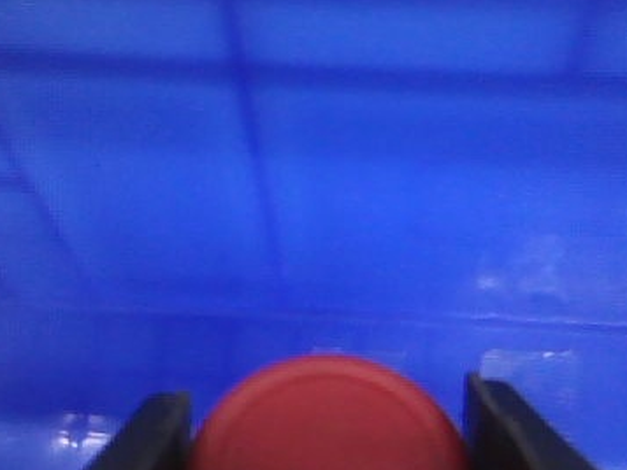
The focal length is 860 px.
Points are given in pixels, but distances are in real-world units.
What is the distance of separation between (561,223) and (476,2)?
0.083 metres

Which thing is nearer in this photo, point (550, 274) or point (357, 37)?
point (357, 37)

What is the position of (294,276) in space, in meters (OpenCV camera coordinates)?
(-0.006, 0.013, 0.269)

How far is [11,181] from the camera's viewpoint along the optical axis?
23.5 centimetres

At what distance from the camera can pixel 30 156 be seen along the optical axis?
0.225 meters

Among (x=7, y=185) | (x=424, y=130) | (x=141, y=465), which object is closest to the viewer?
(x=141, y=465)

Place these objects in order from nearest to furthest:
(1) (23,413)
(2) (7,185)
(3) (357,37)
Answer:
(3) (357,37), (2) (7,185), (1) (23,413)

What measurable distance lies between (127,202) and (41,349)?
0.083 m

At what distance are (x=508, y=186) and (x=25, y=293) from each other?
17.0 cm

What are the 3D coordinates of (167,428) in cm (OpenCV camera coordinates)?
(-1.7, 2.2, 10.1)

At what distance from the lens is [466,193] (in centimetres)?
22.2

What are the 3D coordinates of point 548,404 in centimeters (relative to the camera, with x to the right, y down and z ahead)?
(7.6, 5.5, 28.1)

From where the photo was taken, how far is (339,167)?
8.52 inches

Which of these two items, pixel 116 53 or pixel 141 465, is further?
pixel 116 53

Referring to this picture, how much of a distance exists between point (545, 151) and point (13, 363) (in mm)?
189

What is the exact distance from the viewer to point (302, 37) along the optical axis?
17.8 cm

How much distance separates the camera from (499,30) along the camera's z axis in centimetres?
17.3

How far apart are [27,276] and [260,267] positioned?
0.261 ft

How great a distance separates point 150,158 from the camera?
8.66 inches

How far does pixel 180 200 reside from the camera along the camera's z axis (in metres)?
0.236

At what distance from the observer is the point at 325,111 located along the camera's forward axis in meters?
0.198

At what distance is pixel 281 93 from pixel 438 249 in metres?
0.077

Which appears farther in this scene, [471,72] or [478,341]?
[478,341]
